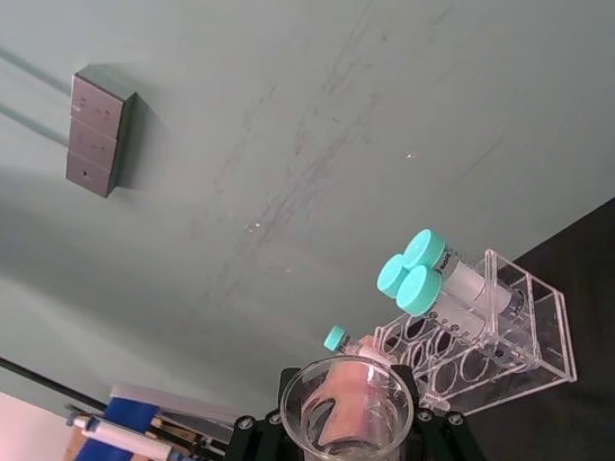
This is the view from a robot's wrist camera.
The spot at x=577, y=349 sits 12.0 inches from the camera.
The depth of the spot at x=256, y=397 exceeds that of the spot at x=513, y=334 by 47.7 inches.
The depth of the spot at x=162, y=192 is 35.4 inches.
In this image, the depth of the spot at x=477, y=9 is roughly 20.6 inches.
